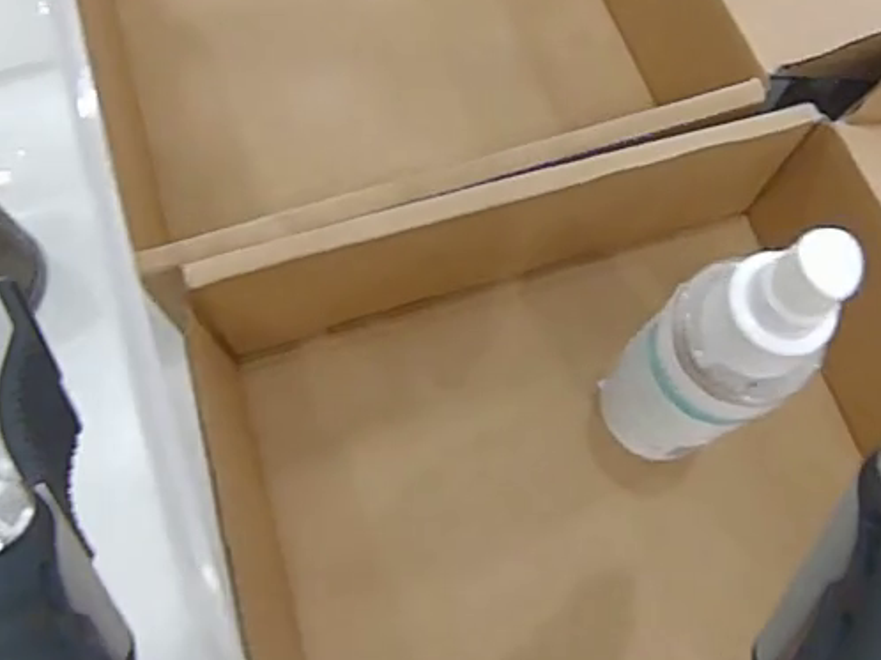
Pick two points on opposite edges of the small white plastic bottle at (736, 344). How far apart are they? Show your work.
True size ~ 4.0 cm
Endpoints: (697, 273), (772, 410)
Size in the image = sqrt((772 - 697)**2 + (410 - 273)**2) = 156 px
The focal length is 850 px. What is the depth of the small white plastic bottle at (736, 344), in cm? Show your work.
Distance from the camera = focal length * true size / size in the image = 850 * 4.0 / 156 = 21.8 cm
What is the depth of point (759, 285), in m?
0.191
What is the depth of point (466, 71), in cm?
35.2
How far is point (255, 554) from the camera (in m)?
0.231
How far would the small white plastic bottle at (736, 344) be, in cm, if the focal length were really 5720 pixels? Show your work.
Distance from the camera = focal length * true size / size in the image = 5720 * 4.0 / 156 = 146.7 cm
